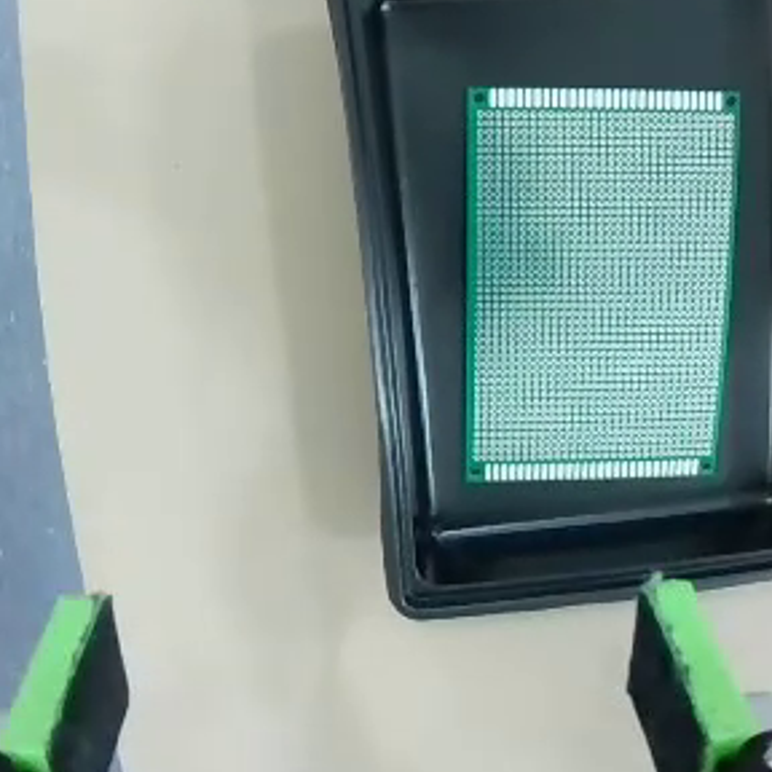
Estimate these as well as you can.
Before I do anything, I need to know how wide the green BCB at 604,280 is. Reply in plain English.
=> The width across the green BCB at 604,280 works out to 8.0 cm.
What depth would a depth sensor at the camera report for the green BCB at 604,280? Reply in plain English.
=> The distance between the lens and the green BCB at 604,280 is 27.7 cm.
